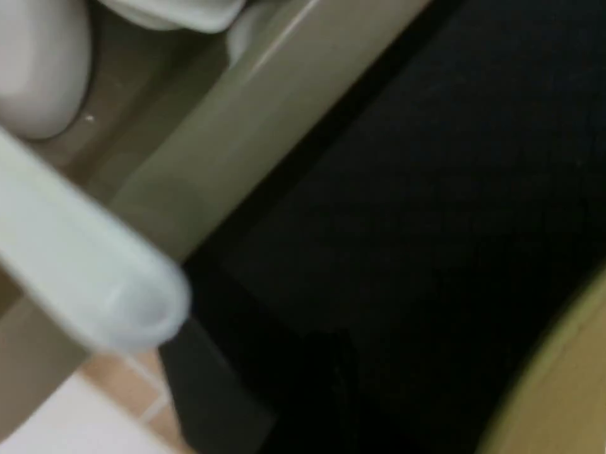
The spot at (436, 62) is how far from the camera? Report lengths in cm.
16.4
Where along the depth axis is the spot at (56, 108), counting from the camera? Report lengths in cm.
15.6
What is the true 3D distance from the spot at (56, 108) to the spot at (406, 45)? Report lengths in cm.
9.9
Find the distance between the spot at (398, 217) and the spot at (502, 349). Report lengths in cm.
5.4
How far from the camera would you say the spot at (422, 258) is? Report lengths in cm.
17.5
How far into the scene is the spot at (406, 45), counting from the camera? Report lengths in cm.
16.3
